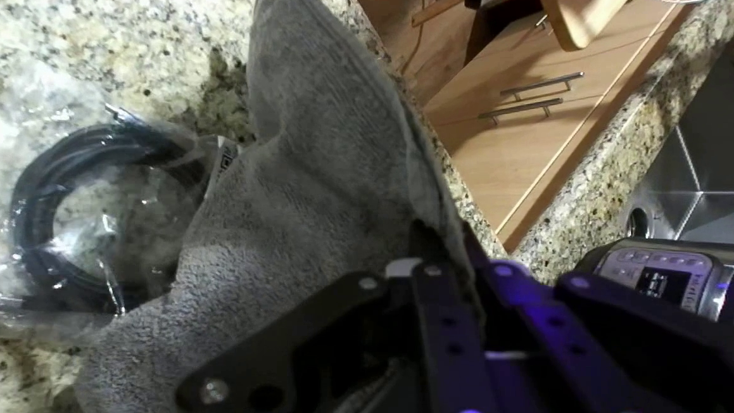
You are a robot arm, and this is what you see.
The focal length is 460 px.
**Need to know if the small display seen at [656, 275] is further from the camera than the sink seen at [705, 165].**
no

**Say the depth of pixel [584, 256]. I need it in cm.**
63.5 cm

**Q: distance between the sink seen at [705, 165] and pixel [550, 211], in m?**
0.756 m

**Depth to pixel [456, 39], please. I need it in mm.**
1624 mm

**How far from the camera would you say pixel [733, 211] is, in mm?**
1112 mm

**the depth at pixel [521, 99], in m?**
1.041 m

